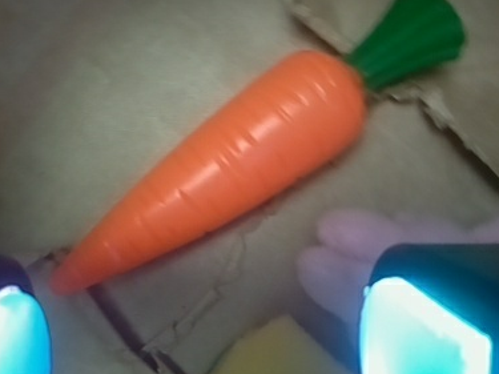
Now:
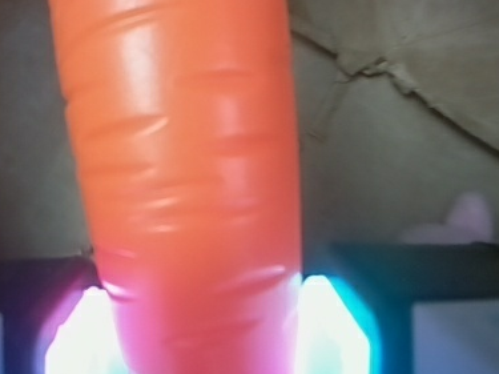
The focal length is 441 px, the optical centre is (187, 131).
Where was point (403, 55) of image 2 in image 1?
[439, 84]
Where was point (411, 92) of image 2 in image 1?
[446, 128]
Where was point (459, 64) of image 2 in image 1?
[495, 104]
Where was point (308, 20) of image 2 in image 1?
[339, 27]
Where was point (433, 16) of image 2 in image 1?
[472, 47]
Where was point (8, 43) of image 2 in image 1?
out of view
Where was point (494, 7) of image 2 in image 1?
out of view
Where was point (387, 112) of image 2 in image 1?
[411, 145]
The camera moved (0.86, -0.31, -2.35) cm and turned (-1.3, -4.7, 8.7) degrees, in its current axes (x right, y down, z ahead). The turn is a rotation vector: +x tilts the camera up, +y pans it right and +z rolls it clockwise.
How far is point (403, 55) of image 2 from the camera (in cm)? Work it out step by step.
Same point in image 1: (439, 84)
Lens distortion: too large to triangulate
Depth by eye ≈ 14.2 cm
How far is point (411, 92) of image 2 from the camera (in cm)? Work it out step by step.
Same point in image 1: (446, 128)
Lens distortion: too large to triangulate
Depth by eye ≈ 13.9 cm
